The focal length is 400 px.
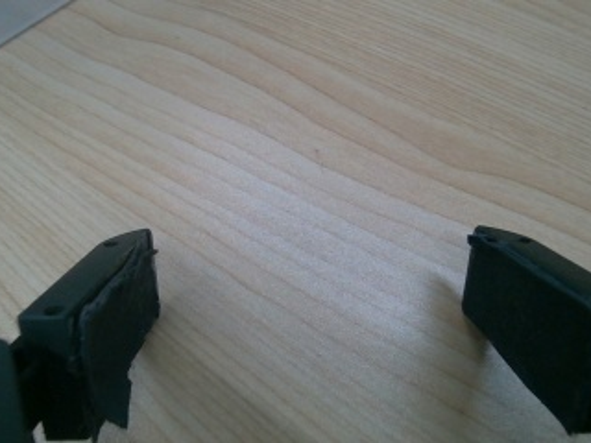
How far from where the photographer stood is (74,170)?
12.2 centimetres

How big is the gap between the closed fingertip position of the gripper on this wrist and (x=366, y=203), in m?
0.02

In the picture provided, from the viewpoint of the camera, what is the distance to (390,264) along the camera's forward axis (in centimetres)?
11.1

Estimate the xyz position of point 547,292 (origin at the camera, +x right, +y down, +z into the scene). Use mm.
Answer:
(41, 12, 67)

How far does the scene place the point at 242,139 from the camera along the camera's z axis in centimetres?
12.9

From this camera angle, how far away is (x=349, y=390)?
9.5cm

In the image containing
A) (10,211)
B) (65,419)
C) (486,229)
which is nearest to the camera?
(65,419)

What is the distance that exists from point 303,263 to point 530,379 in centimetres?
5.7

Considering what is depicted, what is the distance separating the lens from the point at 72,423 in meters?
0.06

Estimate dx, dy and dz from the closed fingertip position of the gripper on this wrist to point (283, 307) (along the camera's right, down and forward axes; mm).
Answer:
(-7, 16, -9)

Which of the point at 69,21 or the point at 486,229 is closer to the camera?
the point at 486,229

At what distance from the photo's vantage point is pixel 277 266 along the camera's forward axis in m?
0.11

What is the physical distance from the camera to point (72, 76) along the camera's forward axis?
0.14m

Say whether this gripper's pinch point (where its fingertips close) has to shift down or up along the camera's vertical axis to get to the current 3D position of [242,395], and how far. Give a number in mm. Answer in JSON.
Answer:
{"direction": "down", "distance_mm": 34}

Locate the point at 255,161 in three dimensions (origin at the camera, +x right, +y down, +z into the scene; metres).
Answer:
(-0.013, -0.019, 0.125)

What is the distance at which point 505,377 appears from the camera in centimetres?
9.8

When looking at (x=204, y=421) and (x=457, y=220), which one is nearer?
(x=204, y=421)

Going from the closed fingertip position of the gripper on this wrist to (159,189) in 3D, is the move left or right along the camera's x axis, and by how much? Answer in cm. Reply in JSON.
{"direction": "left", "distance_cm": 4.5}

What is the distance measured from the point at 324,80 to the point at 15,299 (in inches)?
4.62

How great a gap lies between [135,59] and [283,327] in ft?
0.37

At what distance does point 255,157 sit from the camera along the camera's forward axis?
126 millimetres

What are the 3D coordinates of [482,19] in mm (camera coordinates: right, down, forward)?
(75, -81, 163)

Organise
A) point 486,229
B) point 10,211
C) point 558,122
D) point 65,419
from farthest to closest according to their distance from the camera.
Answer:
point 558,122 > point 10,211 > point 486,229 > point 65,419

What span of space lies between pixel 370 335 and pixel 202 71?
0.351 ft

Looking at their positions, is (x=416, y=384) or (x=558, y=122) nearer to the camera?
(x=416, y=384)

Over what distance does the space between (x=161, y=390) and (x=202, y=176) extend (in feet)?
0.20

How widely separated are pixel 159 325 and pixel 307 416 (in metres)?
0.04
